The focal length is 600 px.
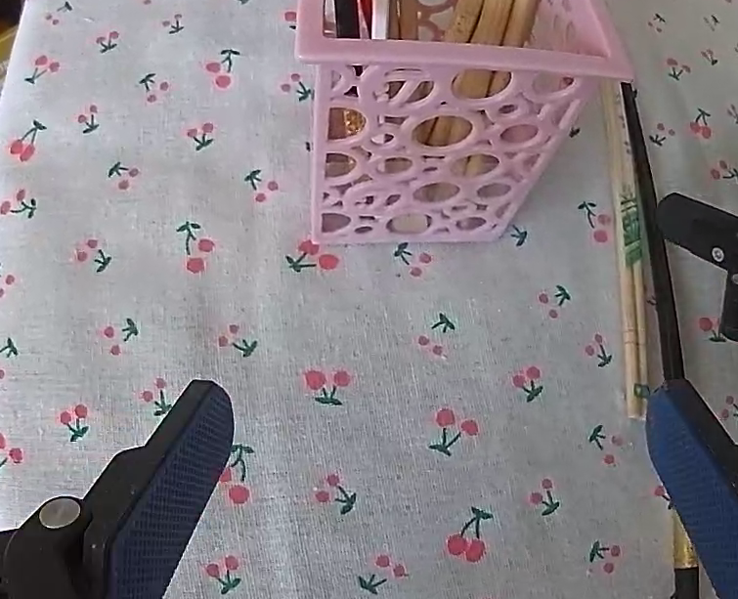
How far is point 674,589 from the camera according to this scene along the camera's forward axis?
174 mm

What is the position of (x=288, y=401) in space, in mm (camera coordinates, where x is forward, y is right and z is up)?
(188, -26, -32)

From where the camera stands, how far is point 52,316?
0.186 meters

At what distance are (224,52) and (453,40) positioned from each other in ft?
0.352

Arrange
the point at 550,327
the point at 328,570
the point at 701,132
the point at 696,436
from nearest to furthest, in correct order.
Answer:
the point at 696,436 < the point at 328,570 < the point at 550,327 < the point at 701,132

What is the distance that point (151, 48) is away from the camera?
22.3cm

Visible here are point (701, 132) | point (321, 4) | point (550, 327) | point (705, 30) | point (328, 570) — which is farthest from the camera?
point (705, 30)

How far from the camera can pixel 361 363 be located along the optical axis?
19.5cm

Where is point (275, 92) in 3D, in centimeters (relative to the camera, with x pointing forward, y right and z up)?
(22.7, -3.9, 8.1)

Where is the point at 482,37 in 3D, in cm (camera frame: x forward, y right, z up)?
(16.1, 3.2, 7.6)

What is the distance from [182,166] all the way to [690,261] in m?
0.204

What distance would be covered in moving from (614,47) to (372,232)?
10.3 centimetres

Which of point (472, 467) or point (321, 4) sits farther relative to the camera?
point (472, 467)

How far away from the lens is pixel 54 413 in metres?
0.176

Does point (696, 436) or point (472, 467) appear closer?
point (696, 436)

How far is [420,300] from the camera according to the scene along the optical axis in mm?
205

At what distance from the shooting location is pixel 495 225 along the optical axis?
7.99 inches

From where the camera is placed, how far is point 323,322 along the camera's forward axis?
0.650 ft

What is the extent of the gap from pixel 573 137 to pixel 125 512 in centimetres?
22.2

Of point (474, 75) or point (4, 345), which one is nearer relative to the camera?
point (474, 75)

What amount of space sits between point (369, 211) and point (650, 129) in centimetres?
14.7

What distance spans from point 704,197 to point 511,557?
0.568 ft

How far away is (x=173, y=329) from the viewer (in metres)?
0.191
